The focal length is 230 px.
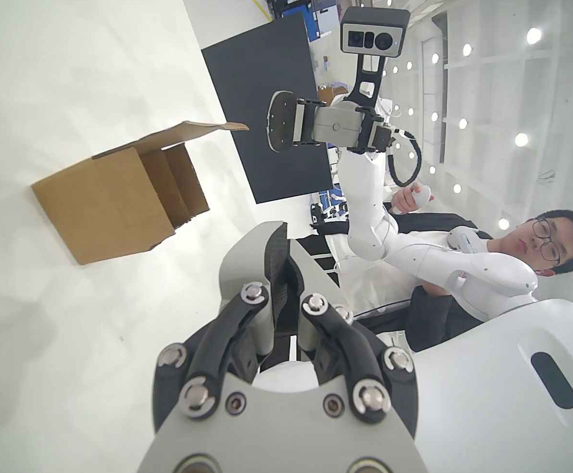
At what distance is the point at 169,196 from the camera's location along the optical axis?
240mm

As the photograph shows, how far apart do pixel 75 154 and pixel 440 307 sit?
2.728 feet

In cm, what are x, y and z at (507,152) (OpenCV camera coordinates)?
(431.6, -164.2, 428.4)

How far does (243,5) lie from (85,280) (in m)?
4.49

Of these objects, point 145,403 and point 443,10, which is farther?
point 443,10

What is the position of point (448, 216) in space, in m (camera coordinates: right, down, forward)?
(0.558, -0.068, 0.785)

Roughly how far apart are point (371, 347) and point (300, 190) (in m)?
1.20

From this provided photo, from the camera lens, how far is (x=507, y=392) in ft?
0.83

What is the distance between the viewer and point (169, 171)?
23.3cm

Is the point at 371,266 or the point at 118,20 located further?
the point at 371,266

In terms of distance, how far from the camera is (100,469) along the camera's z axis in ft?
0.59

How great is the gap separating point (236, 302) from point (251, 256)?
0.03m

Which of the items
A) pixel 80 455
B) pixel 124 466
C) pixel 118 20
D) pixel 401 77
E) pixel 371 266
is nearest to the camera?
pixel 80 455

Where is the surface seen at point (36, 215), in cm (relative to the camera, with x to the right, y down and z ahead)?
(-21.4, -1.8, 18.2)

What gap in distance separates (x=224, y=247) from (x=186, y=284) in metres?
0.14

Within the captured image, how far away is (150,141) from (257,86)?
104.0cm

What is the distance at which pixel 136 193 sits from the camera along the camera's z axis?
0.17 metres

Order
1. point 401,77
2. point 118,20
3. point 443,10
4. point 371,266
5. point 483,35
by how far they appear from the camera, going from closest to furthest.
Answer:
point 118,20 < point 371,266 < point 483,35 < point 443,10 < point 401,77

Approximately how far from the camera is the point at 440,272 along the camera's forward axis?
0.49 metres

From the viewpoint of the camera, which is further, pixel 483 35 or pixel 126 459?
pixel 483 35

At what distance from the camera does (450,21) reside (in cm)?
465.5

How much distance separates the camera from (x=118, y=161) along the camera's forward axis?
6.21 inches

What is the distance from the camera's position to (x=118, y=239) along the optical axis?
0.619 ft
